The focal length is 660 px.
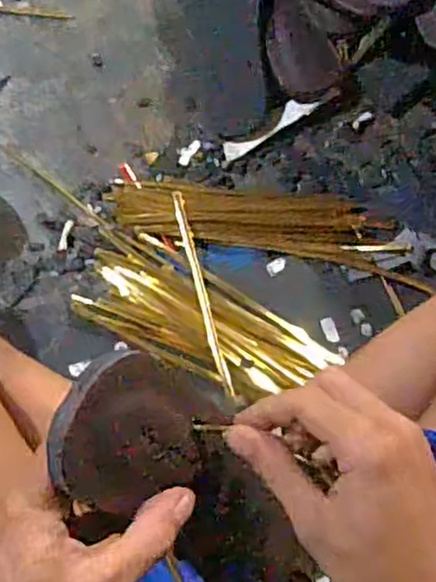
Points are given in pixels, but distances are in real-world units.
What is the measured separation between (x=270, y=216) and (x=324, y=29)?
0.206m

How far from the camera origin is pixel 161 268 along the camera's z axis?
25.38 inches

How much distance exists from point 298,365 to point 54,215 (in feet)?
0.950

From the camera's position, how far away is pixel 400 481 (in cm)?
29.8

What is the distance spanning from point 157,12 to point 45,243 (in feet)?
0.925

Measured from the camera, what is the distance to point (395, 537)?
297 mm

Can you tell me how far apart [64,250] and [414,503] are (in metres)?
0.461

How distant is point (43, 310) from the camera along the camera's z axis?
0.652 meters

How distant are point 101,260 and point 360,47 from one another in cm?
34.4

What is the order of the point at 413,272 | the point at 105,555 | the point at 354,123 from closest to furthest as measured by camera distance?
the point at 105,555 < the point at 413,272 < the point at 354,123

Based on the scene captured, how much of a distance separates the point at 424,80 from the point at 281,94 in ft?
0.483

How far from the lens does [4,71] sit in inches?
27.69

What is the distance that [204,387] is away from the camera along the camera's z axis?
0.596 metres

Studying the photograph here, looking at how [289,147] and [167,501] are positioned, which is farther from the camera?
[289,147]

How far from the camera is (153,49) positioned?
704 mm

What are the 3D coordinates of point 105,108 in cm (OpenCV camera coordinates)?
(-12.1, -19.8, 70.2)

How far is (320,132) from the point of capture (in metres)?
0.681

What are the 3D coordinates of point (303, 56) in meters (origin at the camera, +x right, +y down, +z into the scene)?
(0.091, -0.248, 0.675)

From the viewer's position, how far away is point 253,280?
0.636 metres

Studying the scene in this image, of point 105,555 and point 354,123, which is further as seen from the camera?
point 354,123

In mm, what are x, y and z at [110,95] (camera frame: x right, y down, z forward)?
(-115, -213, 703)

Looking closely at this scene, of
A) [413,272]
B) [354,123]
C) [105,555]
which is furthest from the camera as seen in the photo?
[354,123]
